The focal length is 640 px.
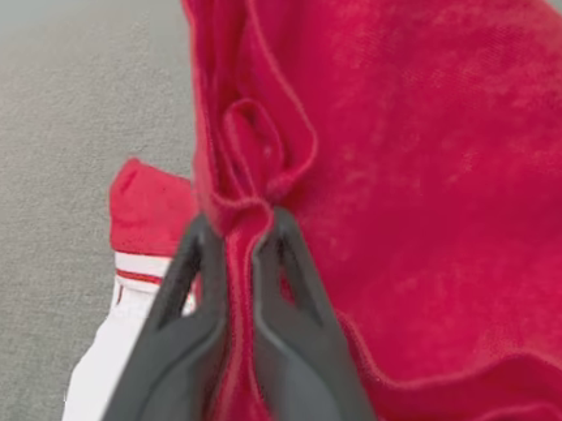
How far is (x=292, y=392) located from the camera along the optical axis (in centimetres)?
7.2

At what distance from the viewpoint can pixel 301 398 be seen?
0.235 ft

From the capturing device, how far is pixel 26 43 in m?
0.577

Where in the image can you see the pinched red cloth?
(441, 172)

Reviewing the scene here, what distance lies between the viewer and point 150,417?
0.066m

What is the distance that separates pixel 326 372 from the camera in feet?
0.240

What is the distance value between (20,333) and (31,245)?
55 millimetres

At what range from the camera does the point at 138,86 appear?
403 mm

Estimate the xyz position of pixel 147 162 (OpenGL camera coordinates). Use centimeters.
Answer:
(-7.3, 2.6, -34.9)

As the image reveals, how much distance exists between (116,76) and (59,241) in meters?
0.137

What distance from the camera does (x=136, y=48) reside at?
0.441m

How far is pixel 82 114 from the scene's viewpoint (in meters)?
0.420

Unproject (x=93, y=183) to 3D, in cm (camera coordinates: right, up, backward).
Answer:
(-10.8, 1.5, -36.5)
